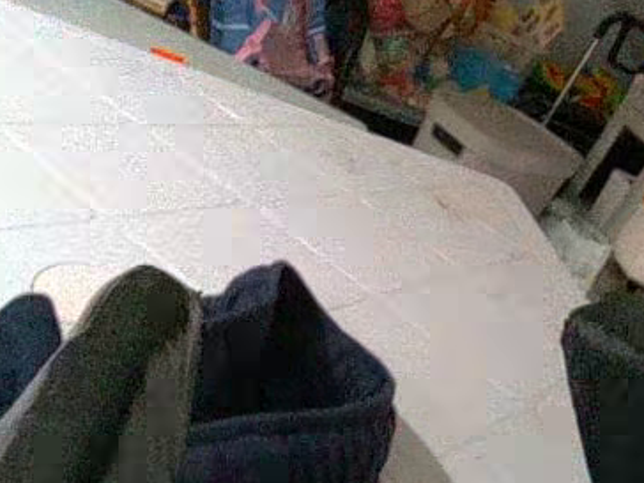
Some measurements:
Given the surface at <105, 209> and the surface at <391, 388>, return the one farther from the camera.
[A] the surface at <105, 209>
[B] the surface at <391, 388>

[A]

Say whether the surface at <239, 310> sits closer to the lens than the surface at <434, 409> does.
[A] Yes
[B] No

[A]

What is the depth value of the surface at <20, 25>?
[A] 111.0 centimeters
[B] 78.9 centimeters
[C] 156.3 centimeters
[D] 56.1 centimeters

[D]

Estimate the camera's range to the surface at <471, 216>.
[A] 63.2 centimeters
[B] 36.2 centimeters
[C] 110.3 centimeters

[A]

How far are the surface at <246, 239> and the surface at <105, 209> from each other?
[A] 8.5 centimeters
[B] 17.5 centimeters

[A]

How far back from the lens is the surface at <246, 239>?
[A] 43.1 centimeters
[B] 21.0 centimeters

[A]

